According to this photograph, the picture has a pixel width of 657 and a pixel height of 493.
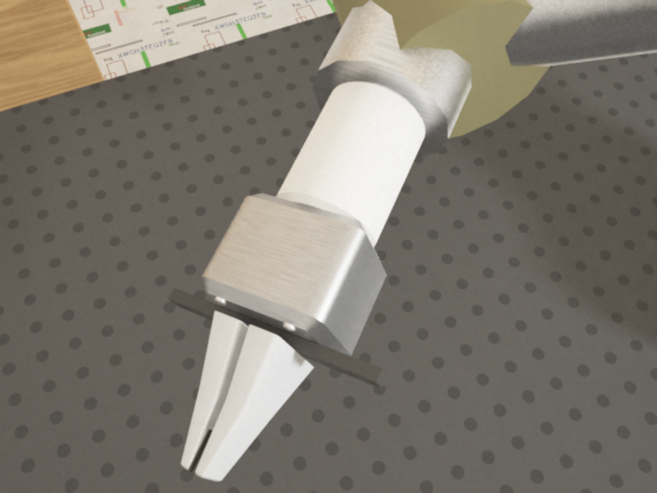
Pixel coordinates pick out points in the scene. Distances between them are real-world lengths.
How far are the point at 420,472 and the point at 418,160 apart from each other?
22.8 cm

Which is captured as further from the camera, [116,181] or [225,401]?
[116,181]

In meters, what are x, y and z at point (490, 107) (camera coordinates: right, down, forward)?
(0.087, -0.075, 0.313)

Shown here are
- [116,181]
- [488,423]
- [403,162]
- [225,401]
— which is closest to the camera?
[225,401]

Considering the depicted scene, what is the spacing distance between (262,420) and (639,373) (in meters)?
0.270

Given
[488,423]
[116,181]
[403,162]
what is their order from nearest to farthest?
[403,162] → [488,423] → [116,181]

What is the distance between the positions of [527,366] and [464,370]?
0.042 metres

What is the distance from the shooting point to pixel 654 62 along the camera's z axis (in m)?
0.505

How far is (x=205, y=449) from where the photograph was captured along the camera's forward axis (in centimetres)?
22.4

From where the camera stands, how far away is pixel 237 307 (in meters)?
0.243

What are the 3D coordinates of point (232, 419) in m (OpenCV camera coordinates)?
(-0.037, 0.067, 0.224)

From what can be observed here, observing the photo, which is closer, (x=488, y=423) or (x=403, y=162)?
(x=403, y=162)

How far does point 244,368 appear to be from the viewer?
0.226 metres

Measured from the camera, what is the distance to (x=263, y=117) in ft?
1.542

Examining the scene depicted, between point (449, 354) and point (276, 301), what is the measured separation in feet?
0.634

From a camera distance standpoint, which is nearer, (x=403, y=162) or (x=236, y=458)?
(x=236, y=458)

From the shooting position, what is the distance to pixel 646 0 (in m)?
0.237

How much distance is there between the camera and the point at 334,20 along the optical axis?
1.710 ft

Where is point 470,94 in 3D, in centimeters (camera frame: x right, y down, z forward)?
(7.3, -7.8, 29.8)

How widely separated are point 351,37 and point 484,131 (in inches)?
9.07

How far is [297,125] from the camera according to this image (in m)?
0.467

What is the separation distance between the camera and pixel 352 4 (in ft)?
0.954

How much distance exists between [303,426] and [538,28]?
0.257m
